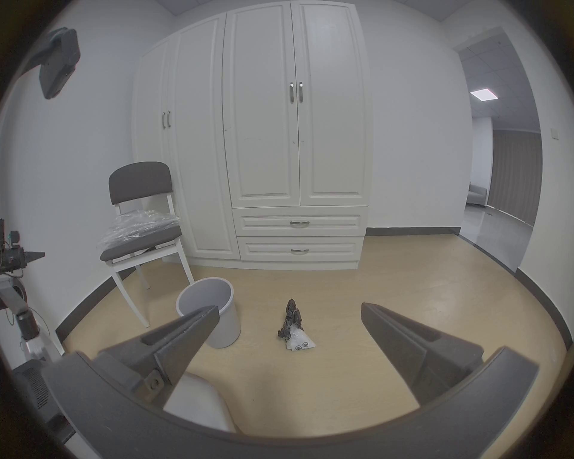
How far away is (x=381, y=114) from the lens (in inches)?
40.46

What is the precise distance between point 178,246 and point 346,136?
0.966m

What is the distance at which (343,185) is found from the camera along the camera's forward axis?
78.5 cm

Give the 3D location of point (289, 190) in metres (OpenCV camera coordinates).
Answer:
(0.014, -0.212, 0.819)

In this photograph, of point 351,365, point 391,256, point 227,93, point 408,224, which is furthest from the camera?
point 408,224

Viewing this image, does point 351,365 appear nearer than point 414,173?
Yes

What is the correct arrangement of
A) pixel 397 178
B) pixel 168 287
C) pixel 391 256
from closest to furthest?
pixel 168 287
pixel 391 256
pixel 397 178

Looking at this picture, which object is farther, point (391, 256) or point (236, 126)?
point (391, 256)

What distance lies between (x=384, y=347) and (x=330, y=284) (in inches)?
34.90

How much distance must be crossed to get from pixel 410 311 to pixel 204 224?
1.312 metres

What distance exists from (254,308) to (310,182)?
2.363 feet

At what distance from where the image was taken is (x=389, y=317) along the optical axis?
0.216 feet

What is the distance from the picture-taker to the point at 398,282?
832 millimetres

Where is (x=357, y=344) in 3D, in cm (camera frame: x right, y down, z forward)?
(29.5, 47.7, 52.1)

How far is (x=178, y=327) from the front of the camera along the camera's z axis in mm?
55

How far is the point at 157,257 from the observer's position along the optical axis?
0.543 metres

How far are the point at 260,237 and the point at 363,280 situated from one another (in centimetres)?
69.8

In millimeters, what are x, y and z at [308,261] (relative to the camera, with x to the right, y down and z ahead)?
(135, 200, 984)

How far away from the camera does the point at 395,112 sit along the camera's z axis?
99.9 cm

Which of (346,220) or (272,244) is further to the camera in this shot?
(272,244)

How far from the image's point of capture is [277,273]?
39.69 inches

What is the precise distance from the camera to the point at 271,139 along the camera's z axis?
718 mm

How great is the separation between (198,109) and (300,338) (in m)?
1.236
